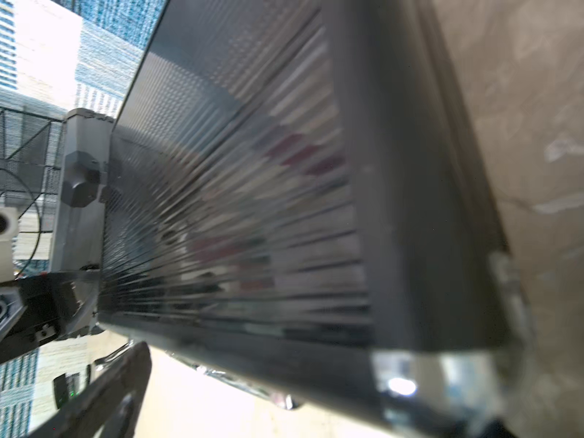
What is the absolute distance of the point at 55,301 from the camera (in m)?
0.25

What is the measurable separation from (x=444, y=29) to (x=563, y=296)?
0.10m

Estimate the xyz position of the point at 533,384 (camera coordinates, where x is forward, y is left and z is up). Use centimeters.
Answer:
(8.0, -7.1, -4.5)

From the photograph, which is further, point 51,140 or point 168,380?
point 51,140

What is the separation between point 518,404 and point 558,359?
1.7 centimetres

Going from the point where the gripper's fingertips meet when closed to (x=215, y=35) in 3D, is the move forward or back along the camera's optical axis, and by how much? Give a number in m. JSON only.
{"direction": "forward", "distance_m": 0.018}

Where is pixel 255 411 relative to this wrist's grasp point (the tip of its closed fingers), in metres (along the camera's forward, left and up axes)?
(0.062, 0.016, -0.065)

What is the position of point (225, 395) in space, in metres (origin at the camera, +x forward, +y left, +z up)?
(0.181, 0.051, -0.123)

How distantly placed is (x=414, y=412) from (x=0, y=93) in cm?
78.3

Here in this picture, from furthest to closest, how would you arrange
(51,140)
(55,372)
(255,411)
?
(55,372), (51,140), (255,411)

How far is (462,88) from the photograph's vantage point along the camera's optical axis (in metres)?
0.10

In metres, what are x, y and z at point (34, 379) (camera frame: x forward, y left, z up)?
(0.604, 0.691, -0.402)

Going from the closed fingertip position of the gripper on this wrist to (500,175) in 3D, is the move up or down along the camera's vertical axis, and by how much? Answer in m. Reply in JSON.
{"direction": "up", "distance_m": 0.063}

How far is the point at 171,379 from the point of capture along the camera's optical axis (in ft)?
0.81

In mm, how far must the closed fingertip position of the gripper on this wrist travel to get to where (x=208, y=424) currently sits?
156

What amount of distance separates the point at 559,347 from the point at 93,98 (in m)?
0.73

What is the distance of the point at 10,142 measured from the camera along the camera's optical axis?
51.8 centimetres

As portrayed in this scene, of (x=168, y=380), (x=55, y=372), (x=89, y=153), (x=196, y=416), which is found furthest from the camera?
(x=55, y=372)

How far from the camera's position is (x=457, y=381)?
0.05 m

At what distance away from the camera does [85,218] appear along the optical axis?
30.1cm

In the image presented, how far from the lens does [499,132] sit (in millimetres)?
90

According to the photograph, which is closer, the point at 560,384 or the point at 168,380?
the point at 560,384

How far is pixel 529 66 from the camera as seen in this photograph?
8.6cm

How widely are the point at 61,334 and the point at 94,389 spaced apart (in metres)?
0.28

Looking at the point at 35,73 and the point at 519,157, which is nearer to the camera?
the point at 519,157

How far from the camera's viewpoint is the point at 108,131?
1.229 ft

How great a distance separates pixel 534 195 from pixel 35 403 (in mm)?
1012
